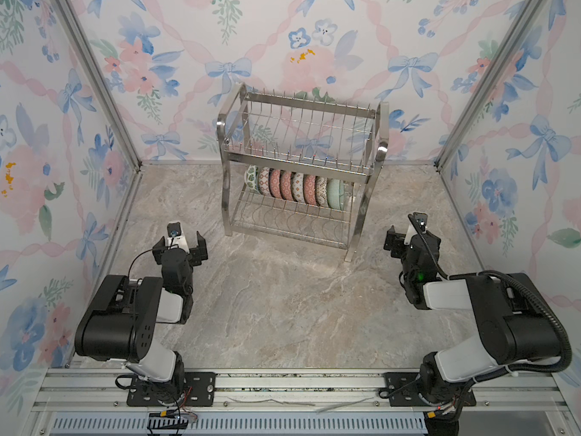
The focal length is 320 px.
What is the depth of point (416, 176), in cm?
120.0
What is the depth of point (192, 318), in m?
0.86
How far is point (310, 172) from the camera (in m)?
0.73
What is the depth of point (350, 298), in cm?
90.2
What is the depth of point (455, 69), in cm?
98.2
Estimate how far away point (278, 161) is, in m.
0.73
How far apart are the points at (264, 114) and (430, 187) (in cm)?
68.4
